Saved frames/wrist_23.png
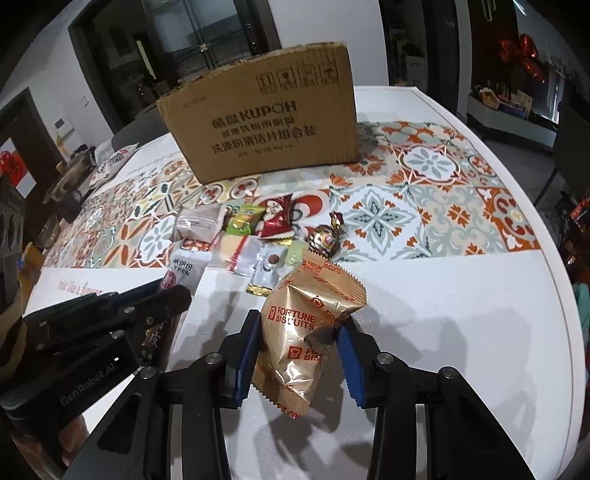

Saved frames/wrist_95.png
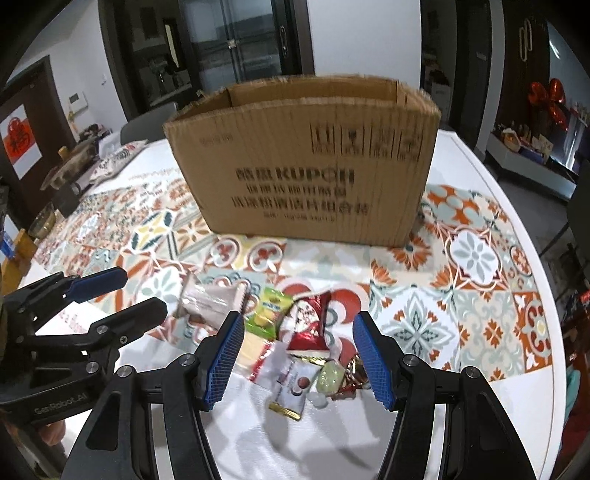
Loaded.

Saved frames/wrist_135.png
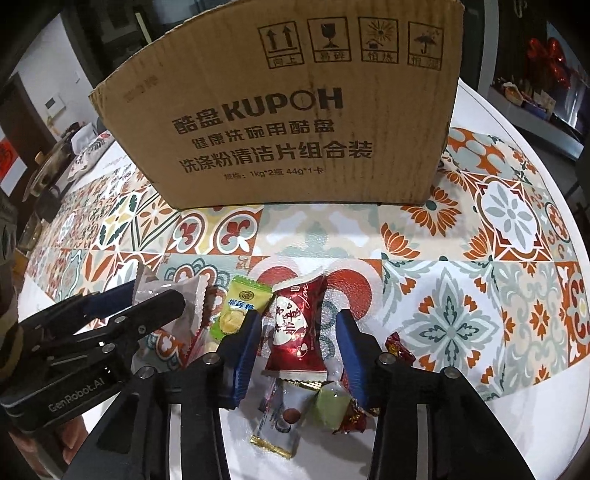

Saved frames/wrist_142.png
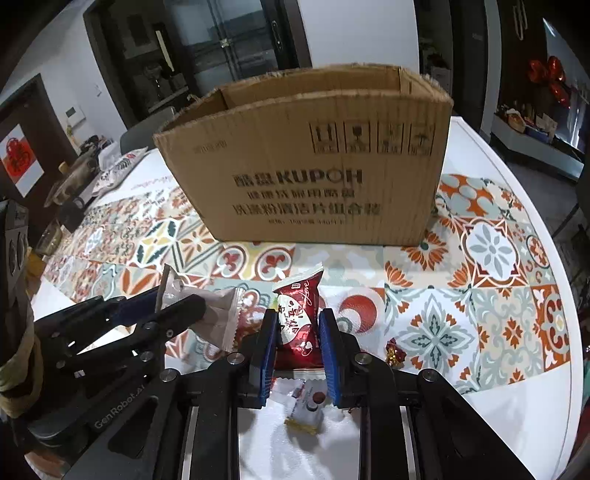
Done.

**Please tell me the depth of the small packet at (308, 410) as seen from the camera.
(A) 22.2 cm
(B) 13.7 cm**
(B)

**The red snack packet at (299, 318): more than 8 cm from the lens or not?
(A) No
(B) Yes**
(B)

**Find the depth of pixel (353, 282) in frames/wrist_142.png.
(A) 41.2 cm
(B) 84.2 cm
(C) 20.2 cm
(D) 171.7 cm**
(C)

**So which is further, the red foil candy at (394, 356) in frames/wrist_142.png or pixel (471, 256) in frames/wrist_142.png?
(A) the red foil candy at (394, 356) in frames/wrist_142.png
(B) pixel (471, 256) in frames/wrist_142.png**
(B)

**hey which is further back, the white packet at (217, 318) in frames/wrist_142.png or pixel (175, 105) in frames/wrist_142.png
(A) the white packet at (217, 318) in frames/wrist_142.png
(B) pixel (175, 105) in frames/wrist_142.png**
(B)

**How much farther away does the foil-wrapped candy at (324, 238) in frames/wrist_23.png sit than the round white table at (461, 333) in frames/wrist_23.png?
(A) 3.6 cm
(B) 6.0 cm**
(B)

